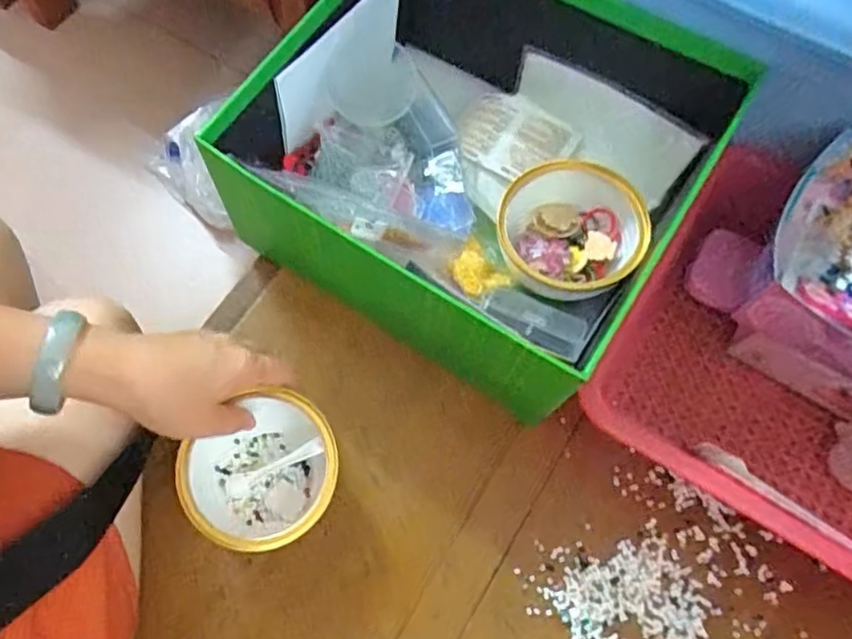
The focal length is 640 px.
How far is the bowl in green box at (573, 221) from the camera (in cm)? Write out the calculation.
Edges: (496, 230), (652, 230)
Actual size ≈ 11.1 cm
Size in the image = 652 - 496 = 156 px
Depth = focal length × actual size / size in the image = 640 × 11.1 / 156 = 45.5 cm
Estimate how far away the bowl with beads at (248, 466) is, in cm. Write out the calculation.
Edges: (174, 469), (339, 469)
Actual size ≈ 11.0 cm
Size in the image = 339 - 174 = 165 px
Depth = focal length × actual size / size in the image = 640 × 11.0 / 165 = 42.7 cm
